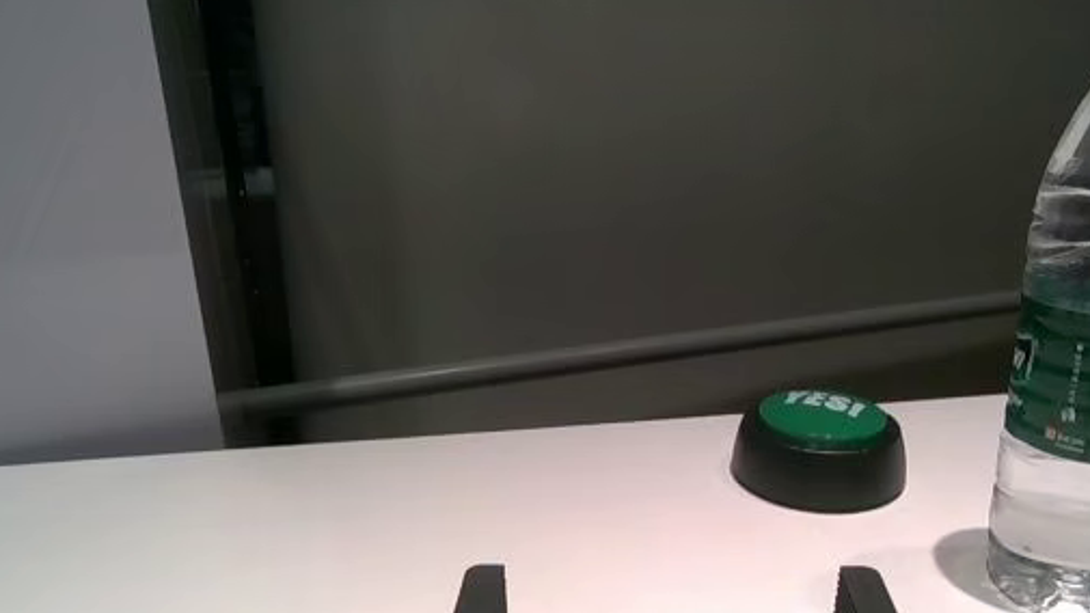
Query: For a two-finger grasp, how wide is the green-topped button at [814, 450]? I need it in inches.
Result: 3.2 inches
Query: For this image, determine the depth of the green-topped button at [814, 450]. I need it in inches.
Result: 15.4 inches
